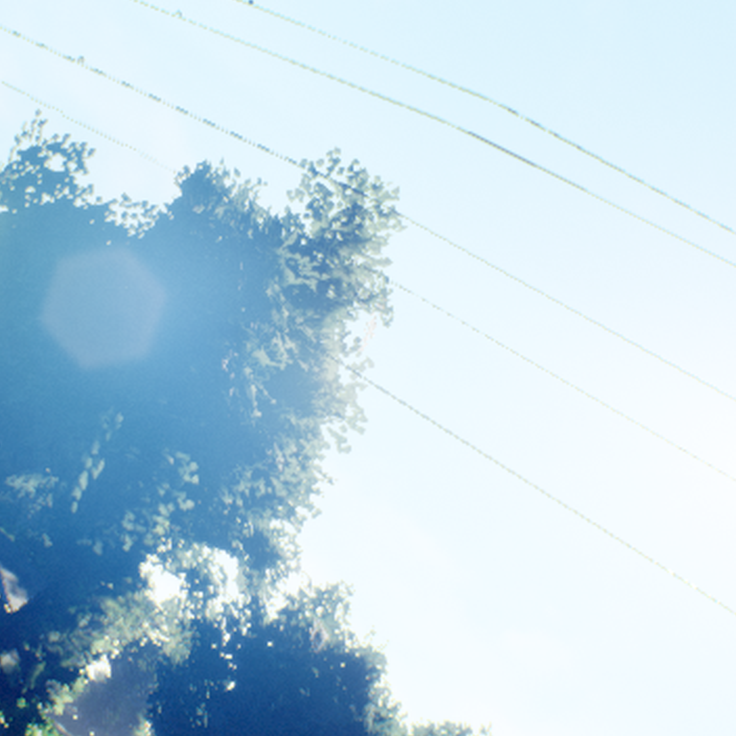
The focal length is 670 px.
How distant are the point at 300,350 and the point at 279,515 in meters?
13.0

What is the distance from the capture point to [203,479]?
135 feet

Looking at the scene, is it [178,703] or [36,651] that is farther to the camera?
[178,703]

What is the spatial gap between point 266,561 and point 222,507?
4829 mm

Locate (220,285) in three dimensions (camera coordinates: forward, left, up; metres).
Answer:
(30.62, 7.11, 3.93)

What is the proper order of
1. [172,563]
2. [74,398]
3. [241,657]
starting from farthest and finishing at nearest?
[241,657] → [172,563] → [74,398]

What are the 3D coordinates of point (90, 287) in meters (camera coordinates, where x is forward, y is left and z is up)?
(30.10, 13.37, 3.88)

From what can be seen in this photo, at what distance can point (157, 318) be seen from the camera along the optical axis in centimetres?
2995

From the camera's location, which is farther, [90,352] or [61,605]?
[61,605]

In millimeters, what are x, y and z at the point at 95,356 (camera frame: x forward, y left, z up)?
(26993, 11762, 509)

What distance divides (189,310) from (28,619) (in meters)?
18.4

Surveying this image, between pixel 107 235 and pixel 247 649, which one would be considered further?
pixel 247 649

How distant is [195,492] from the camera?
40.4m

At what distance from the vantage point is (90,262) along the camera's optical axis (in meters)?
29.3

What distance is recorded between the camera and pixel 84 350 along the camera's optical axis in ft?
88.2

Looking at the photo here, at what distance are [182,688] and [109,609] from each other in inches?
767

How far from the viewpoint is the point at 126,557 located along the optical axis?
36585 millimetres

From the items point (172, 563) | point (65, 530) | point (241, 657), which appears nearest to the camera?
point (65, 530)

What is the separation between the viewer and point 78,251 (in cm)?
3059

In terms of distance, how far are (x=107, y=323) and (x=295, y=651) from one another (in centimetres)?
3656

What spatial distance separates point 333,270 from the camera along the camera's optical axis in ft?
117

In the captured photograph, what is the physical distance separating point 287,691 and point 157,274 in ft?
120

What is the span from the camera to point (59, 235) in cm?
2671
